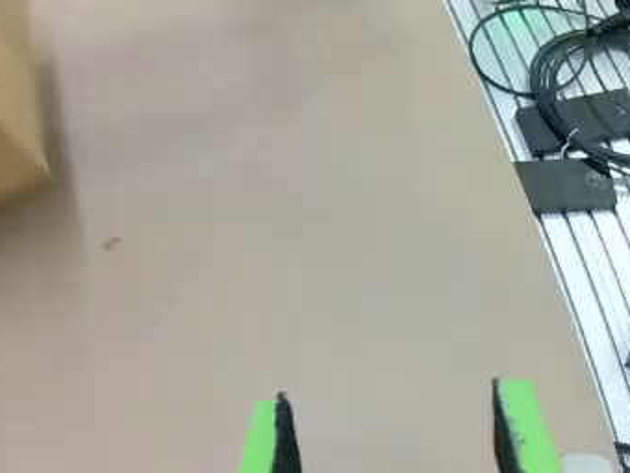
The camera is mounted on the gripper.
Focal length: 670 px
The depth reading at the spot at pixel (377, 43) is 24.8 in.
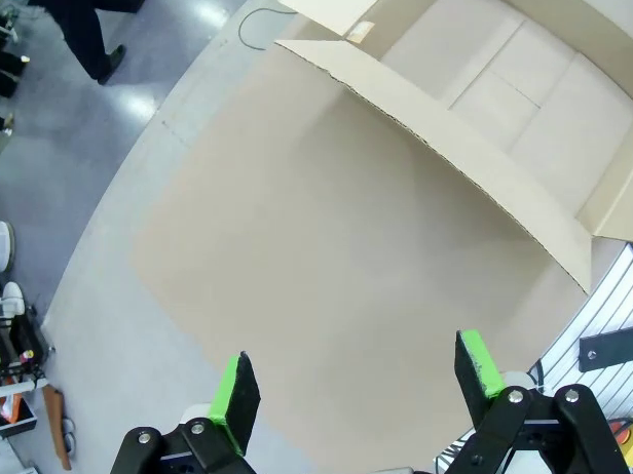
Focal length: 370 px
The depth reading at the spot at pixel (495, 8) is 17.1 in.
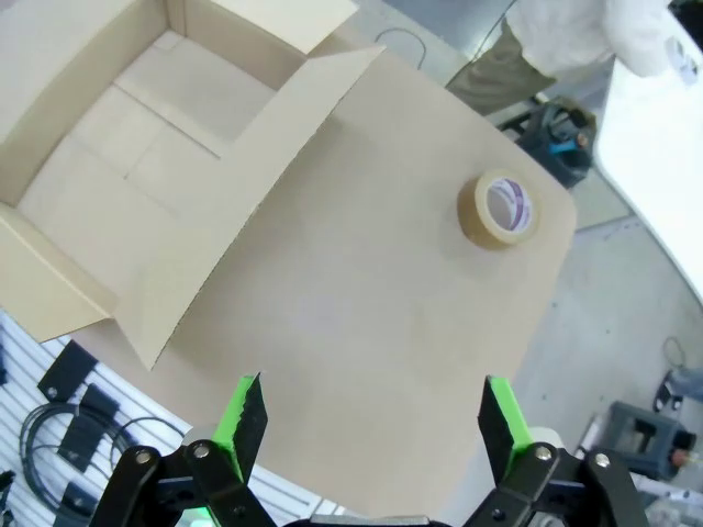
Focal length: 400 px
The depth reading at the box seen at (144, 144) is 17.8 in.
